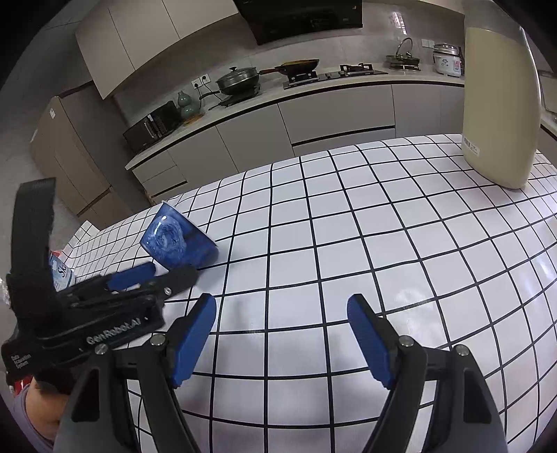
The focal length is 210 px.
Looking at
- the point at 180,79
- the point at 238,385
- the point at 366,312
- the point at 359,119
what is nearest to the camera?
the point at 366,312

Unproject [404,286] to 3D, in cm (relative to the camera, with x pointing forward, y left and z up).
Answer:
(14.6, -9.8, -3.8)

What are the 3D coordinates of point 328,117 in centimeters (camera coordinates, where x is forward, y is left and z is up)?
(119.1, -31.1, 78.8)

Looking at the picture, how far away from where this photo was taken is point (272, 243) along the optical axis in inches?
8.60

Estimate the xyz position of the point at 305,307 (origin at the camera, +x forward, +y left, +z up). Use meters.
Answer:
(0.163, -0.020, -0.055)

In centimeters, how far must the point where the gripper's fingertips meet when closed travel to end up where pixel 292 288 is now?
5.0

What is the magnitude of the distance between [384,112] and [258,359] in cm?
155.7

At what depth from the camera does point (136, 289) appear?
0.096 m

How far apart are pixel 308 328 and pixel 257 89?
1667 mm

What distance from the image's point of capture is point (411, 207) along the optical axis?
19.3cm

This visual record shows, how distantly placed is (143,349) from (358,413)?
131mm

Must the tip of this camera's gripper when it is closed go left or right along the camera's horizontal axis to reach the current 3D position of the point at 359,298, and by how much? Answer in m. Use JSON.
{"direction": "right", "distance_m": 0.041}

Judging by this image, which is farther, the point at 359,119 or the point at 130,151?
the point at 130,151

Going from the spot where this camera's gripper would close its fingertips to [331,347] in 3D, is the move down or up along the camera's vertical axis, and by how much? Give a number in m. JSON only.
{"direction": "down", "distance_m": 0.041}

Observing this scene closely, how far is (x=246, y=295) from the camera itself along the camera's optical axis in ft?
0.609

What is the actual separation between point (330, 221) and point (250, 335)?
0.135 m

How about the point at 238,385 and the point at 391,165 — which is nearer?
the point at 238,385

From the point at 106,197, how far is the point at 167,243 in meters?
1.861

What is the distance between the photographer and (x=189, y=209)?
31.8 cm

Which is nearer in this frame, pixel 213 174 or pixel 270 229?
pixel 270 229

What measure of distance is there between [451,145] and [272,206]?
0.316 m

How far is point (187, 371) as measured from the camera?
0.068m

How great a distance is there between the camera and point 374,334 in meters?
0.078

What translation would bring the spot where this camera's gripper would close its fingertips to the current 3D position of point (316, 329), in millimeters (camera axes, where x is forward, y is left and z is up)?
(19, -26, -31)

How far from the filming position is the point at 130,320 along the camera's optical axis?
0.253 ft

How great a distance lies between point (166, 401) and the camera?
44mm

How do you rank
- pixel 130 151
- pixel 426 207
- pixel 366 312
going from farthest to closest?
pixel 130 151, pixel 426 207, pixel 366 312
